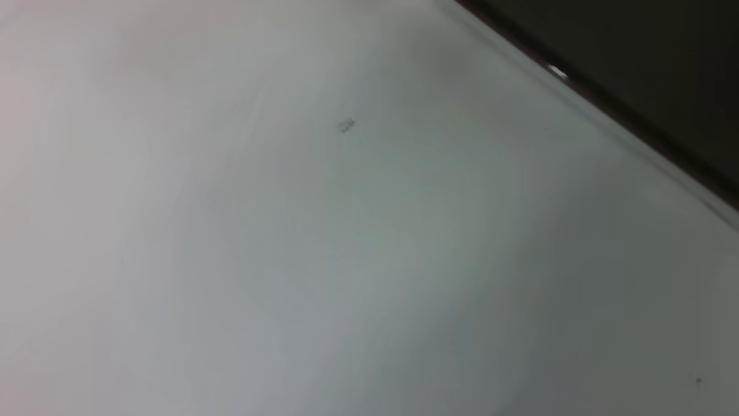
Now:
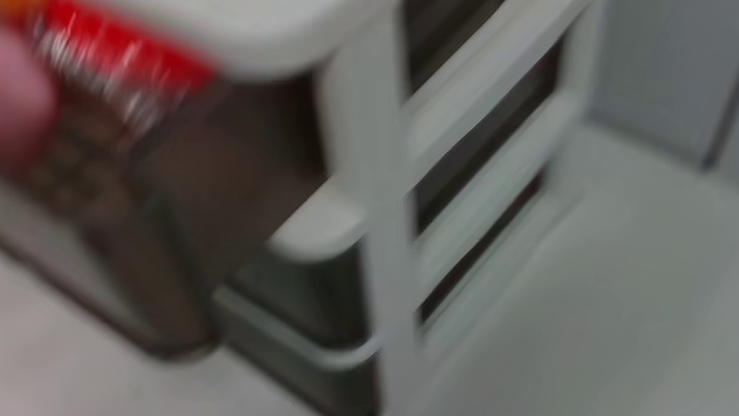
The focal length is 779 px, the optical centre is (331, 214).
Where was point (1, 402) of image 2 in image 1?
[145, 78]
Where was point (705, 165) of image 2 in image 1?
out of view
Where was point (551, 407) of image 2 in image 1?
out of view
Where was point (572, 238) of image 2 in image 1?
out of view
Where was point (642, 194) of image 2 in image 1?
out of view
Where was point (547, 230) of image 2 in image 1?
out of view
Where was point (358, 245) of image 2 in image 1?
out of view
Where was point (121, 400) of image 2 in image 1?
[352, 90]
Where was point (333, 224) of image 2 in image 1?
out of view
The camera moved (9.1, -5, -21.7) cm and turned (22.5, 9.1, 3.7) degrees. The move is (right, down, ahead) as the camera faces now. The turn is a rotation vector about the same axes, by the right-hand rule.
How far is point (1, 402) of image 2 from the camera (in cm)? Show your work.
Same point in image 1: (145, 78)
Lens distortion: small
Without the rotation = (145, 78) rotated by (-22.5, -9.1, -3.7) degrees = (4, 407)
Shift in y = 407 - 402 = 5 px, too small to triangulate
Depth by eye ≈ 46.1 cm
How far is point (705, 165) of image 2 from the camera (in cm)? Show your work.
Same point in image 1: out of view, so can't triangulate
Depth by eye ≈ 53.6 cm
